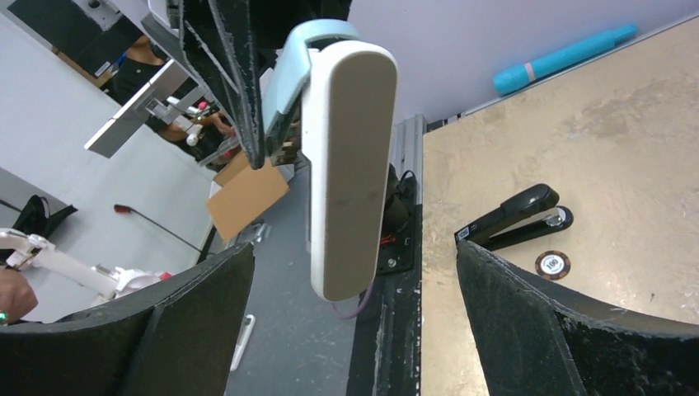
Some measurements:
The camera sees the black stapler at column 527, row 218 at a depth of 45.8 centimeters.
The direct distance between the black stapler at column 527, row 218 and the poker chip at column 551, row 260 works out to 5.9 centimeters.
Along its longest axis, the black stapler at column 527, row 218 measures 13.5 centimeters.
